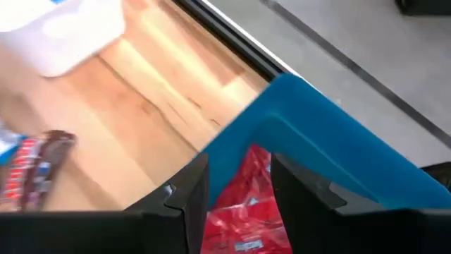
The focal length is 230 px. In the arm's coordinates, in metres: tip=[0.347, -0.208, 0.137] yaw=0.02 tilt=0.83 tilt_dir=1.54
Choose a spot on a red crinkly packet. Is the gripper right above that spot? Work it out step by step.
Red crinkly packet: at (243, 212)
Spot straight below the gripper: (228, 203)
Offset right in the image: about 0.014 m
Offset up in the image: about -0.008 m
Image right, in the arm's axes = (cos(yaw), sin(yaw)) = (cos(0.02), sin(0.02)) = (1.000, 0.020)
Image up, in the arm's axes = (-sin(yaw), cos(yaw)) = (-0.020, 1.000)
Move = offset right * image right + offset up * image up = 0.014 * (1.000, 0.020) + (-0.008) * (-0.020, 1.000) = (0.014, -0.008) m
Goal = tip + move = (0.347, -0.208) + (0.014, -0.008) = (0.361, -0.216) m
Length of the move = sqrt(0.014^2 + (-0.008)^2) = 0.016 m
Lined up (within 0.02 m)? 0.016 < 0.02, so yes
